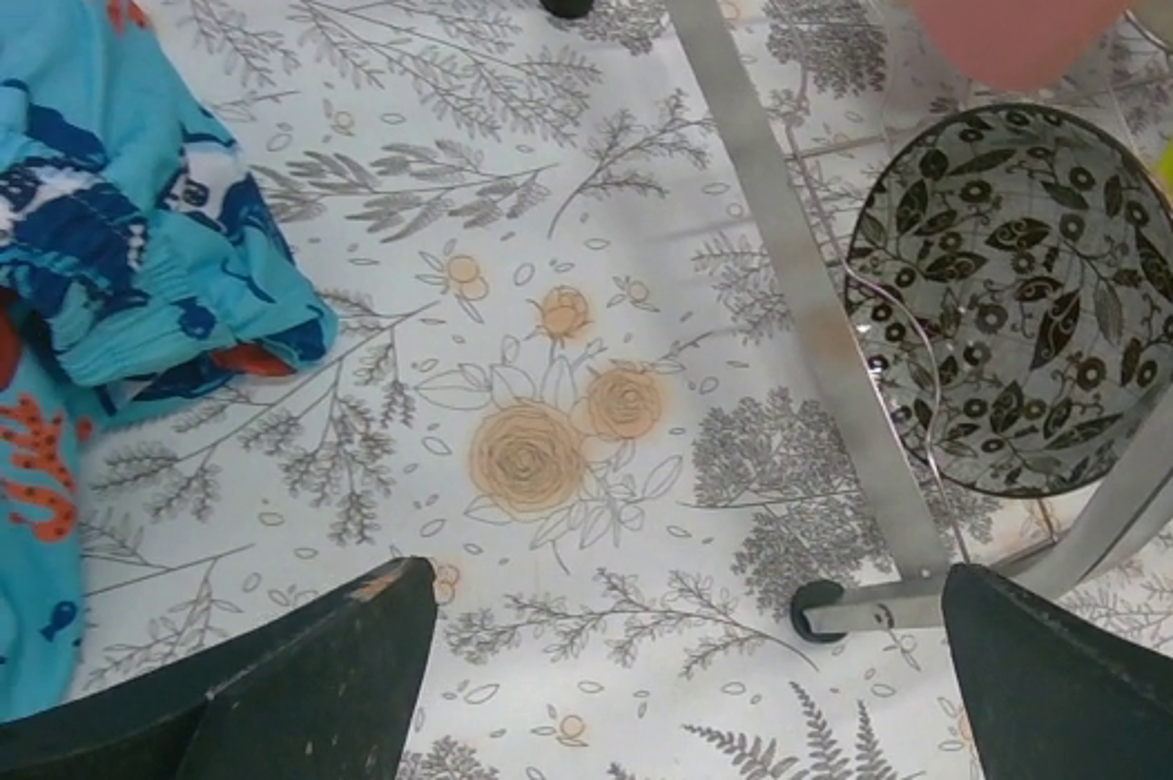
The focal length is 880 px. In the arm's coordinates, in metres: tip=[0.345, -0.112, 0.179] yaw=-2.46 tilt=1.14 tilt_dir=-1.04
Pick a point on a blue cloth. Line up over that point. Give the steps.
Blue cloth: at (150, 279)
Where the gripper would land: (543, 632)
Error right in the image ≈ -0.118 m
Error up in the image ≈ 0.087 m
Image right, in the arm's axes = (cos(yaw), sin(yaw)) = (cos(-2.46), sin(-2.46)) = (-0.777, -0.630)
Image up, in the arm's axes = (-sin(yaw), cos(yaw)) = (0.630, -0.777)
Move = error right × image right + error up × image up = -0.118 × (-0.777, -0.630) + 0.087 × (0.630, -0.777) = (0.146, 0.007) m
Goal = tip + move = (0.345, -0.112) + (0.146, 0.007) = (0.491, -0.105) m
Length of the move = √(0.146² + 0.007²) = 0.146 m
Lined up before the move (within 0.02 m)? 0.146 ≥ 0.02, so no
